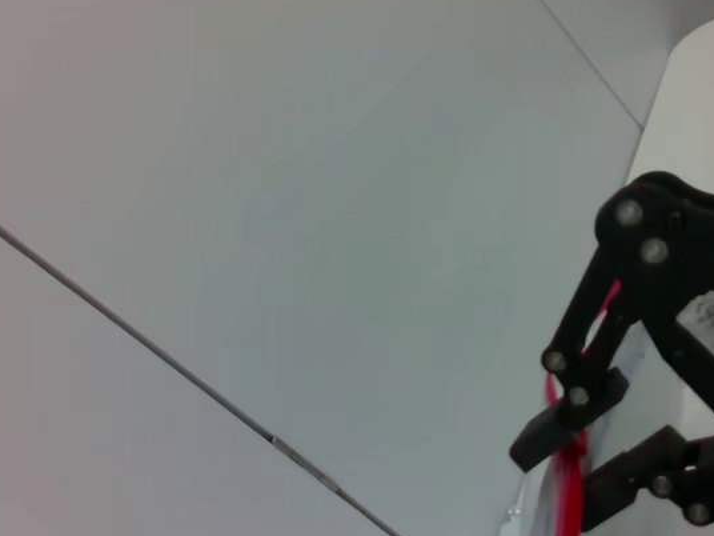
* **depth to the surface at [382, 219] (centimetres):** 47
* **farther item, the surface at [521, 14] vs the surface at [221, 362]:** surface at [521, 14]
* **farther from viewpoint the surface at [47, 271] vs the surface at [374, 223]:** surface at [374, 223]
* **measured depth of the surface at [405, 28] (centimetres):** 51
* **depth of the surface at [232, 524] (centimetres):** 37
